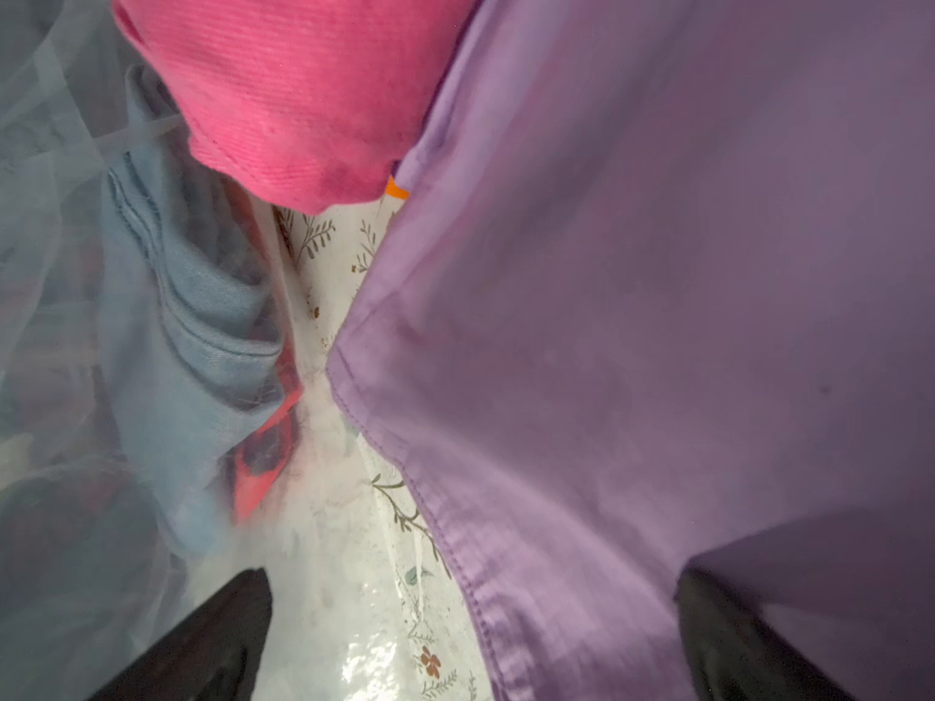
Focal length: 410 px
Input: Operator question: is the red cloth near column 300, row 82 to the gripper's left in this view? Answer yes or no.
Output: Yes
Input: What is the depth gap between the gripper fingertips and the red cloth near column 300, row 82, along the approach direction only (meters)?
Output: 0.050
